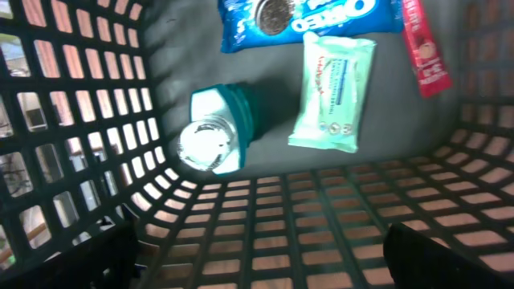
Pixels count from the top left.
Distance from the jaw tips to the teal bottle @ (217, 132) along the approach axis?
Estimated 9.5 centimeters.
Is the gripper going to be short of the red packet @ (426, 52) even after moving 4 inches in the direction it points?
Yep.
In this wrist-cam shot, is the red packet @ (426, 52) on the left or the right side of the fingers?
Looks like right.
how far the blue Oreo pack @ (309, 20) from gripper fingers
25.6 centimeters in a straight line.
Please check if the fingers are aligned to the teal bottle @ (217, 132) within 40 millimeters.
Yep.
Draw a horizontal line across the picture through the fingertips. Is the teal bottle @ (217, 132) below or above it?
The teal bottle @ (217, 132) appears above the fingertips in the picture.
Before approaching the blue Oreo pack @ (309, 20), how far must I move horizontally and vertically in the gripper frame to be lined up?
Move 5.5 centimeters to the right and 7.0 centimeters up.
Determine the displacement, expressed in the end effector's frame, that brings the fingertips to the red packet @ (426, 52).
Using the gripper's own axes, the move from the fingertips to the red packet @ (426, 52) is 19.2 centimeters to the right, 3.7 centimeters up and 24.3 centimeters forward.
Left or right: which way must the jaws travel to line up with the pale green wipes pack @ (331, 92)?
Should be right.
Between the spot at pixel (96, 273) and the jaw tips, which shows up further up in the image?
The jaw tips are further up in the image.
